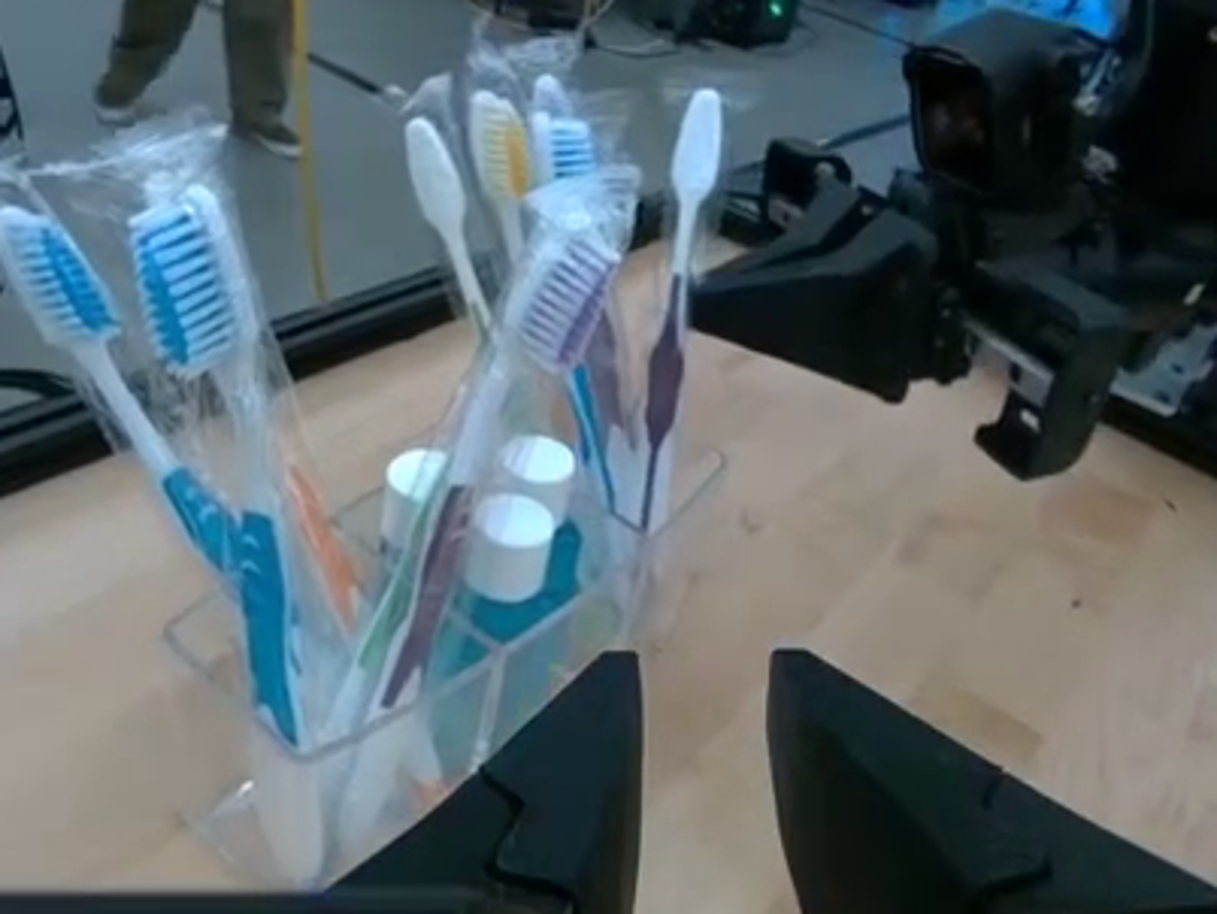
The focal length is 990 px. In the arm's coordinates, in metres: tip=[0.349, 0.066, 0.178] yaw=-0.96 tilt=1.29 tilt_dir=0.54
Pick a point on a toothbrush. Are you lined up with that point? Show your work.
Toothbrush: at (59, 286)
Where the gripper would land if lowered vertically: below the image
Error right in the image ~ -0.119 m
Error up in the image ~ 0.113 m
Image right, in the arm's axes = (cos(yaw), sin(yaw)) = (cos(-0.96), sin(-0.96)) = (0.574, -0.819)
Image up, in the arm's axes = (-sin(yaw), cos(yaw)) = (0.819, 0.574)
Move = error right * image right + error up * image up = -0.119 * (0.574, -0.819) + 0.113 * (0.819, 0.574) = (0.024, 0.162) m
Target = tip + move = (0.349, 0.066) + (0.024, 0.162) = (0.373, 0.228) m
Distance to move = sqrt(0.024**2 + 0.162**2) = 0.164 m
Lined up (within 0.02 m)? 0.164 >= 0.02, so no
